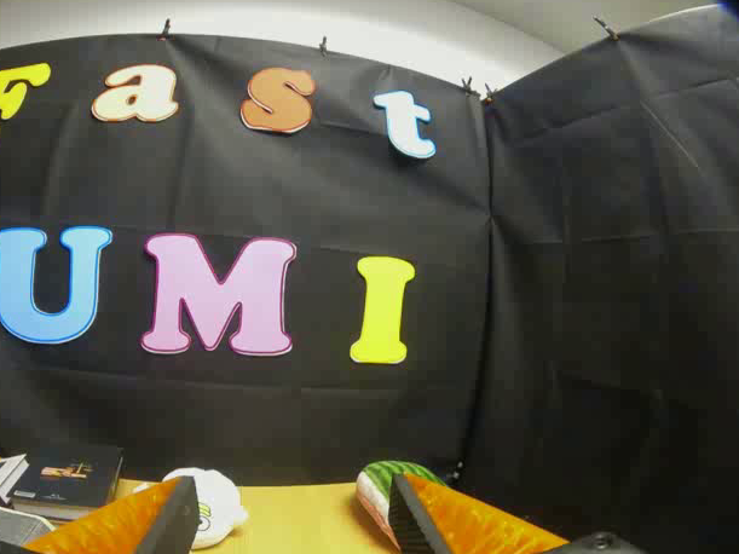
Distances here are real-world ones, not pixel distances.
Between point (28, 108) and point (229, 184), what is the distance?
702 mm

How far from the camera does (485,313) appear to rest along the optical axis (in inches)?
46.88

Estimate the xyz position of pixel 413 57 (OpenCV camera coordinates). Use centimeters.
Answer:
(19.9, -93.3, 125.7)

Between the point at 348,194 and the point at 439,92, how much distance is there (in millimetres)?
621

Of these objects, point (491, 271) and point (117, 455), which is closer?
point (117, 455)

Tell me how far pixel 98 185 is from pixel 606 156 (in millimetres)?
1298

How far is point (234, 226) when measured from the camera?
91.3 centimetres

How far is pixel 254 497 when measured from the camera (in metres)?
0.66

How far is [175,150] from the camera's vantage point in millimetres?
877

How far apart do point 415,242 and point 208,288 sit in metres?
0.57

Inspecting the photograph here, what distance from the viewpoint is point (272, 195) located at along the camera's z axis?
96.3cm

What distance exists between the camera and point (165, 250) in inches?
32.98

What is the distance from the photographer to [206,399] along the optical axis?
832 millimetres

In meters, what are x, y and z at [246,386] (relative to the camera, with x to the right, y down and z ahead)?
(-0.289, 0.297, 0.875)

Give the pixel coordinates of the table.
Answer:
[293,543]

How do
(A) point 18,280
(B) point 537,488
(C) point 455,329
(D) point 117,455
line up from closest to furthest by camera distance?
(D) point 117,455 < (A) point 18,280 < (B) point 537,488 < (C) point 455,329

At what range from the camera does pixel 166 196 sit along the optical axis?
85.5cm

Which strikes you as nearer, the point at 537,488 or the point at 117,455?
the point at 117,455
